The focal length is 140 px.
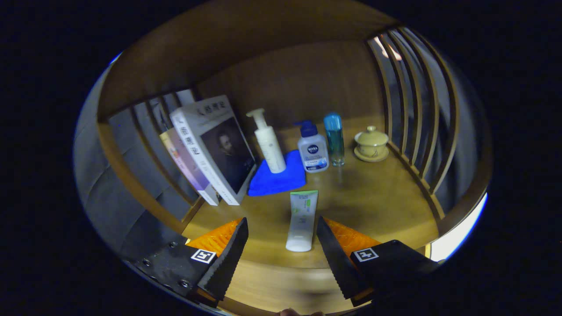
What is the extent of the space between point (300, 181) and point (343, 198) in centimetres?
9.8

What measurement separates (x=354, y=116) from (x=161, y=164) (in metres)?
0.498

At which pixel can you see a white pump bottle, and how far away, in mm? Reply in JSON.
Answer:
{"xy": [269, 142], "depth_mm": 308}

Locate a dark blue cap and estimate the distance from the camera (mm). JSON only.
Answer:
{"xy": [308, 130], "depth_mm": 265}

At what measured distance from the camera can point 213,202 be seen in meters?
0.317

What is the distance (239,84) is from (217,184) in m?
0.292

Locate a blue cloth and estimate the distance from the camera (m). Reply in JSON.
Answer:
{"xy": [276, 177], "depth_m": 0.321}

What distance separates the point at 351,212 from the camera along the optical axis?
0.695ft

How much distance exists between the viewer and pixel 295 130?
0.366m

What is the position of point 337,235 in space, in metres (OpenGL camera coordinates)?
(0.044, -0.068, -0.100)

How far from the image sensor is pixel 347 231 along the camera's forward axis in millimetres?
103

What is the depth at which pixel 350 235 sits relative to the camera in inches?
3.80

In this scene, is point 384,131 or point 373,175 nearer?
point 373,175

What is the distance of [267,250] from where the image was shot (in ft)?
0.624

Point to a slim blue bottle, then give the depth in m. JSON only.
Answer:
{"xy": [334, 139], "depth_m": 0.267}

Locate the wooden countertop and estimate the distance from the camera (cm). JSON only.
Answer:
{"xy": [377, 206], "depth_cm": 19.9}

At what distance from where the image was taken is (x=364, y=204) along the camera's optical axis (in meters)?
0.215

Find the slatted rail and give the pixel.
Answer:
(417, 131)

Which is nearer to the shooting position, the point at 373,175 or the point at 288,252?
the point at 288,252

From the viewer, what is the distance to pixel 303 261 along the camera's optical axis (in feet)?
0.522

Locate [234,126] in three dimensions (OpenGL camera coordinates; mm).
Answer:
(-139, 118, -364)

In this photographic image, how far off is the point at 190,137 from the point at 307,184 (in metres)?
0.262

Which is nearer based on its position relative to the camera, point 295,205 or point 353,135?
point 295,205
